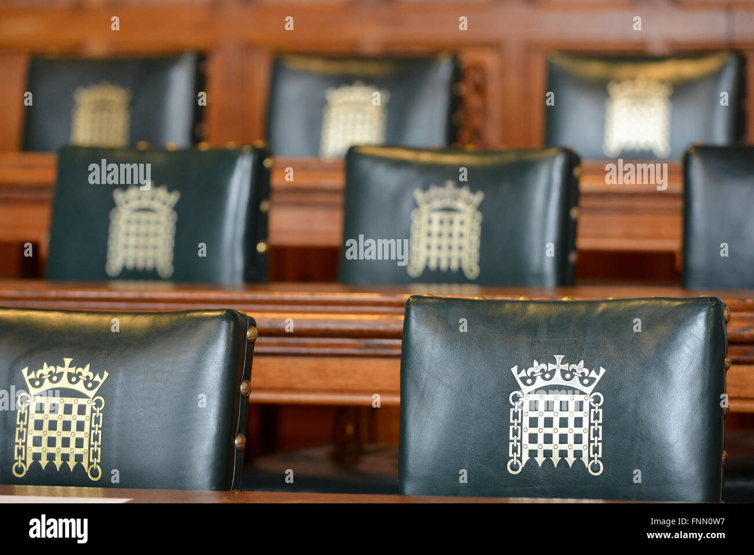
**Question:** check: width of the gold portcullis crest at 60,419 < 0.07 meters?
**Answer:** No.

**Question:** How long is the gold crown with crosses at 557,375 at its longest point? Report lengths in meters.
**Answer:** Maybe 0.13 meters.

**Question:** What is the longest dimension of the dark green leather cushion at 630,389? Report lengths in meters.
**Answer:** Around 0.45 meters, longest side.

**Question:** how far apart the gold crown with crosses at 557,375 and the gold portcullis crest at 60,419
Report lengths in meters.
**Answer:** 0.72 meters or so.

